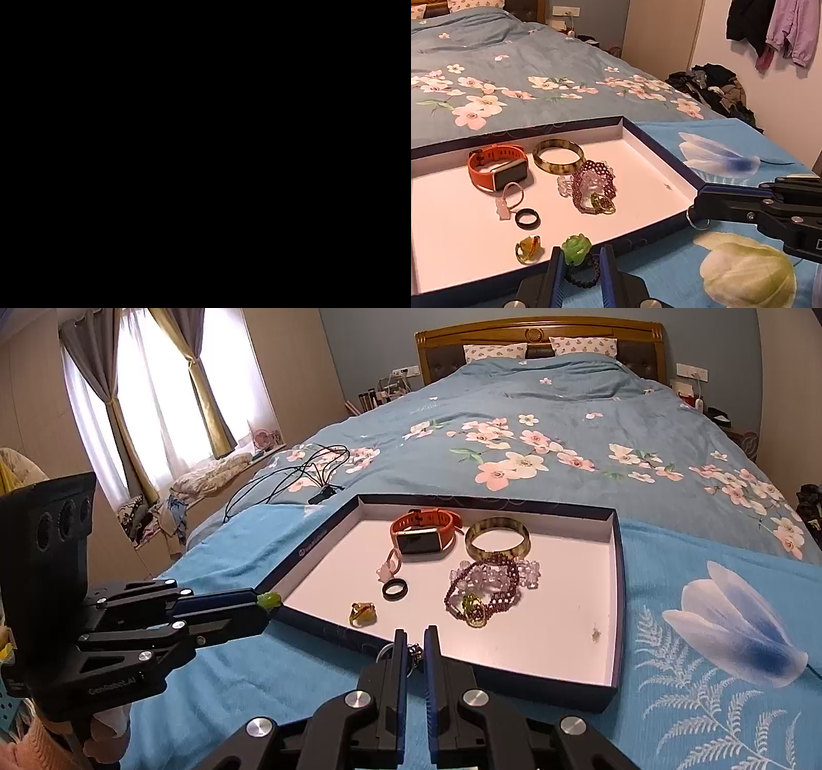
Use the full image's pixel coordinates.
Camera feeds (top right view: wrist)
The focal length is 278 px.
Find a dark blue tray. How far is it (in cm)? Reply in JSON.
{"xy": [480, 293], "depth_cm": 16.9}
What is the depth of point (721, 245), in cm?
24.9
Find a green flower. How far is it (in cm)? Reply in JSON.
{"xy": [576, 248], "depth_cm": 12.7}
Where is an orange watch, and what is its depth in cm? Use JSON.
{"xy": [499, 171], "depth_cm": 26.0}
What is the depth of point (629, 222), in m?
0.263
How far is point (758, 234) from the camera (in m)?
0.264
